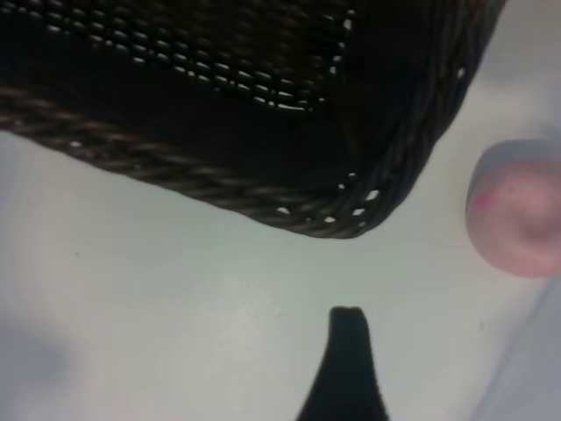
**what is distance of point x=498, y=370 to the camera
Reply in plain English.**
Along the camera's viewing axis, point x=498, y=370 is 226 mm out.

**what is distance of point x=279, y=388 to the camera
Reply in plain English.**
Along the camera's viewing axis, point x=279, y=388 is 233 mm out.

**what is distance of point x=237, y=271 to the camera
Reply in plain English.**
Along the camera's viewing axis, point x=237, y=271 is 233 mm out.

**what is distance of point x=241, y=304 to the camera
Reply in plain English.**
Along the camera's viewing axis, point x=241, y=304 is 233 mm out.

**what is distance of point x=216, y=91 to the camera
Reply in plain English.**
Along the camera's viewing axis, point x=216, y=91 is 228 mm out.

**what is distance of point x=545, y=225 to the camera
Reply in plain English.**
Along the camera's viewing axis, point x=545, y=225 is 197 mm out.

